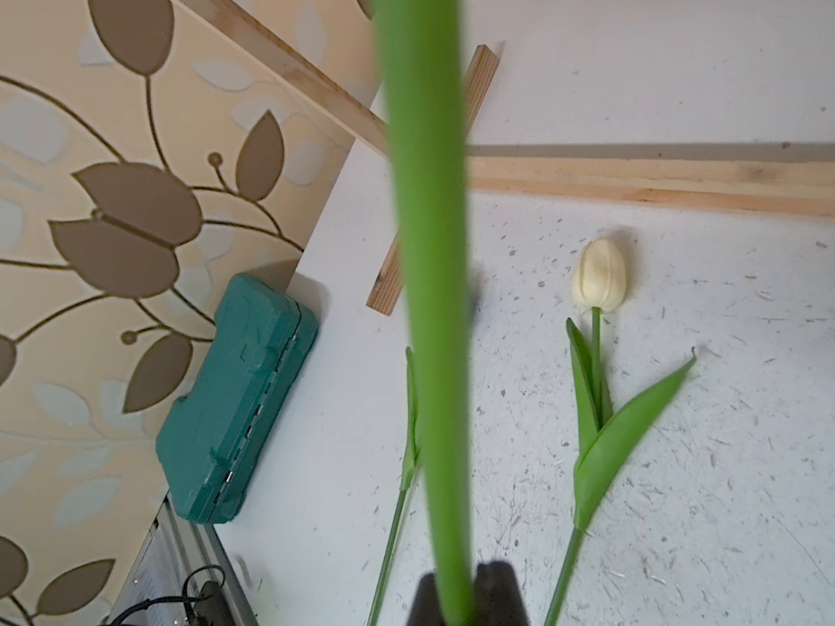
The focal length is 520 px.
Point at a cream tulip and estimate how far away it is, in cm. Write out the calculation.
Pixel: (598, 278)
Endpoints: (599, 239), (599, 308)
Apparent span = 308 - 239 = 69 px
Physical span ≈ 4.1 cm
Depth = focal length · physical span / apparent span = 520 · 4.1 / 69 = 30.9 cm
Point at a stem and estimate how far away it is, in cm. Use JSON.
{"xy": [578, 534], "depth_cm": 30.3}
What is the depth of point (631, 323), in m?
0.33
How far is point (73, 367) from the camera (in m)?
0.62
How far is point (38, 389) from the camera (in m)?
0.61
